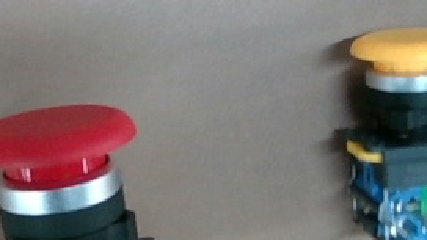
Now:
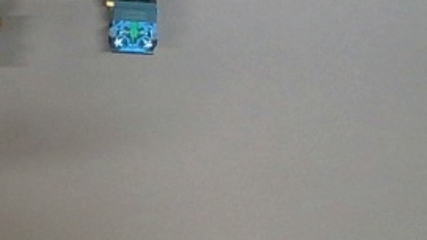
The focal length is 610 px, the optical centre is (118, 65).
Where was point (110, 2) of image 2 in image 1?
[367, 152]
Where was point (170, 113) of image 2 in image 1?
out of view
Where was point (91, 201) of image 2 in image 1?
out of view
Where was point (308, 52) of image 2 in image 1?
out of view
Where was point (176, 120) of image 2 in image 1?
out of view
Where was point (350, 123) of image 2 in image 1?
out of view
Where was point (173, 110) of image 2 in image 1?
out of view
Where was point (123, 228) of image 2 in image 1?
out of view
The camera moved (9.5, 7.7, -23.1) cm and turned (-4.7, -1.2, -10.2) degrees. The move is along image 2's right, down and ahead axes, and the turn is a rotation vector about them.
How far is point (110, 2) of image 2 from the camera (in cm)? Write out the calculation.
Same point in image 1: (367, 152)
Lens distortion: small
Corrected for the turn = (367, 152) rotated by (4.7, 1.2, 10.2) degrees = (364, 146)
Disparity in x = 364 - 110 = 254 px
Pixels from centre = 364 - 118 = 246 px
Depth = (focal length × move right - pixels from centre × move ahead) / disparity = (610 × 9.5 - 246 × (-23.1)) / 254 = (5795 - (-5682.6)) / 254 = 11477.6 / 254 = 45.2 cm
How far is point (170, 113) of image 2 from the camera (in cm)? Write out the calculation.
Same point in image 1: out of view, so can't triangulate
Estimated depth ≈ 49.4 cm
